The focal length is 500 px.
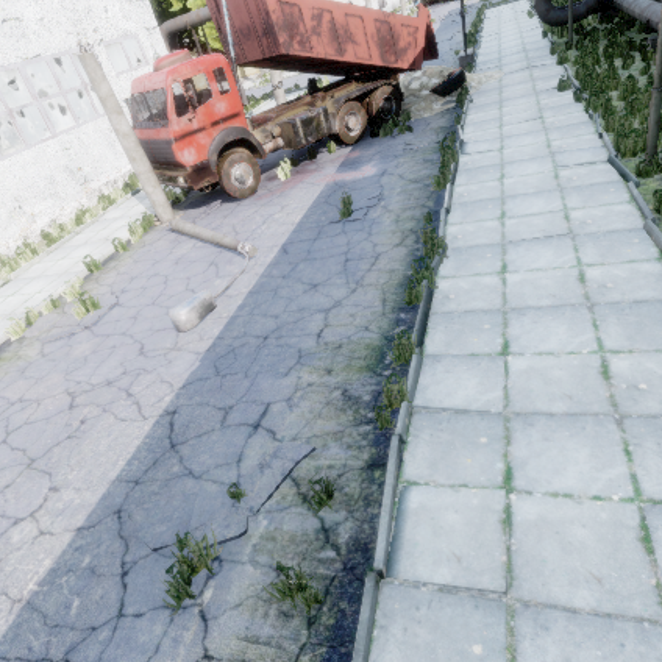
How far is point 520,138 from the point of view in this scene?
1275 centimetres

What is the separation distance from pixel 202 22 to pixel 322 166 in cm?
1403

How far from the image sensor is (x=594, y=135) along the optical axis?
11.7 metres

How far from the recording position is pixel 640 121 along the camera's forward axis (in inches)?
443

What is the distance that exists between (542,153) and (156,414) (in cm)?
992

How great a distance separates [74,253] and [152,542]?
11.8m

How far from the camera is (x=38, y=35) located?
1688 cm

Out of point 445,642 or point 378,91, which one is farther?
point 378,91

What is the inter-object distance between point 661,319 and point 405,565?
4257mm

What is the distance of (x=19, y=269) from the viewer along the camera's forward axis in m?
13.9

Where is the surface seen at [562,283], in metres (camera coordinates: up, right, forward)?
(0.66, 3.18, 7.17)

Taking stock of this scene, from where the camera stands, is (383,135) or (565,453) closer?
(565,453)

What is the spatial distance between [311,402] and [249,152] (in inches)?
407

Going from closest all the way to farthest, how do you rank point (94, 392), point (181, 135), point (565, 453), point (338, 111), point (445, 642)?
point (445, 642), point (565, 453), point (94, 392), point (181, 135), point (338, 111)

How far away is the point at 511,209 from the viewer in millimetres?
9500

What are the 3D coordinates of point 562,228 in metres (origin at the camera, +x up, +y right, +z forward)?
(1.66, 3.72, 8.39)

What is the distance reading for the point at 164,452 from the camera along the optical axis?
6.15m

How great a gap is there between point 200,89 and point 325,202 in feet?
135

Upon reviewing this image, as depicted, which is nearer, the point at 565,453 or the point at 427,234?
the point at 565,453

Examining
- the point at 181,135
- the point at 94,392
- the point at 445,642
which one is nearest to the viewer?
the point at 445,642

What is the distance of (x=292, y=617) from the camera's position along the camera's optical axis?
4.12 meters

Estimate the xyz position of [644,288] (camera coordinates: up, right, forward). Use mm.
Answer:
(548, 3954, 6672)

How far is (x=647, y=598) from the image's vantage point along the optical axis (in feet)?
12.2
